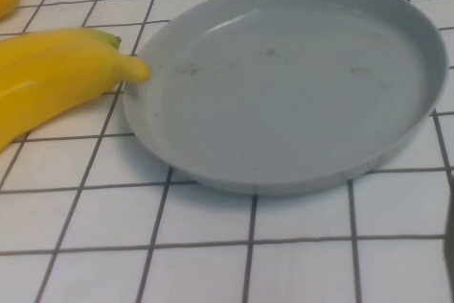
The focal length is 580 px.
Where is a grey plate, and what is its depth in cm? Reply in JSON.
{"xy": [284, 86], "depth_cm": 35.4}
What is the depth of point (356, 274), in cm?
25.7
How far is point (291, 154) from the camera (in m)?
0.31
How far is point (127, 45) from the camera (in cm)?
42.5
